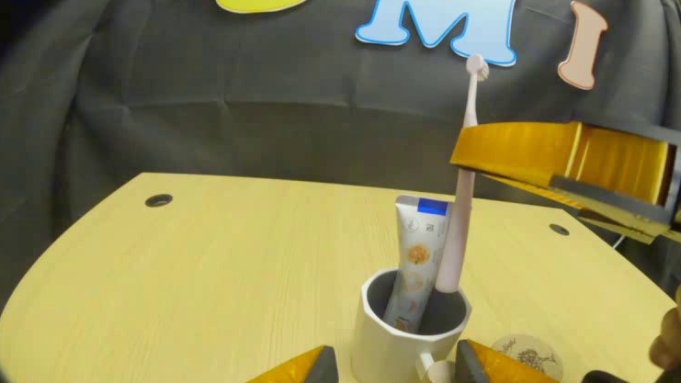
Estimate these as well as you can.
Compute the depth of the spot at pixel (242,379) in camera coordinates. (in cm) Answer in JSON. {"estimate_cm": 19.9}
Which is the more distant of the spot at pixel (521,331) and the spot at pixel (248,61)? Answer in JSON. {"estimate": "spot at pixel (248,61)"}
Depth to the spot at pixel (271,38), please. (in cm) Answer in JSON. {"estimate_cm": 56.2}
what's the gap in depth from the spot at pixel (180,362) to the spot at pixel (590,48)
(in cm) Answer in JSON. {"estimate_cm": 25.0}
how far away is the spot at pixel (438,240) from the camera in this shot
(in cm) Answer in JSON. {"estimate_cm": 17.0}
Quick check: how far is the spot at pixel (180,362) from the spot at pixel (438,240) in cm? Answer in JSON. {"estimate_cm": 26.2}
